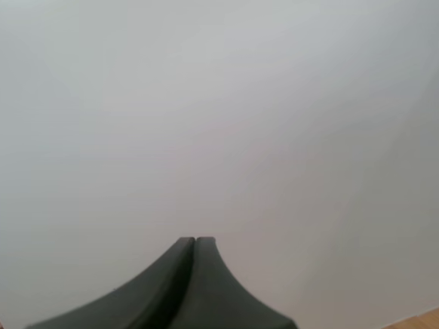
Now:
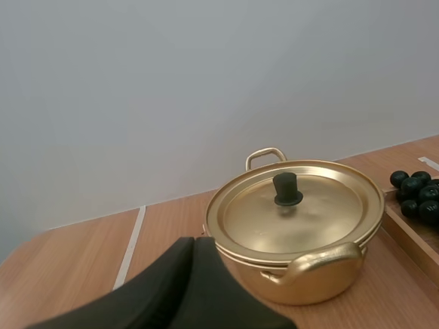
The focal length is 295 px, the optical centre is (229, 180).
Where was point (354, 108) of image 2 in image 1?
[393, 279]
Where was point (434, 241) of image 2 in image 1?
out of view
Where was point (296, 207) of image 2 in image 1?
out of view
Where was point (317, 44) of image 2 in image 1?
[349, 238]
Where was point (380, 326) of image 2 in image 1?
out of view
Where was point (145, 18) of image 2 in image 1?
[218, 244]
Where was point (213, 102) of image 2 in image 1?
[275, 293]
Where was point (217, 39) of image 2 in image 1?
[272, 249]
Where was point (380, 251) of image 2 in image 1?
out of view
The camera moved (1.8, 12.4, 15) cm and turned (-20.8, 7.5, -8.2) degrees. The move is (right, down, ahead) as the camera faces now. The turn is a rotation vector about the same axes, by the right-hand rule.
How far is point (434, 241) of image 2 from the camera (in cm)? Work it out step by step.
In image 1: out of view, so can't triangulate
Depth: about 28.7 cm
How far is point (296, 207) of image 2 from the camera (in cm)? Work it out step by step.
In image 1: out of view, so can't triangulate
Depth: about 27.4 cm
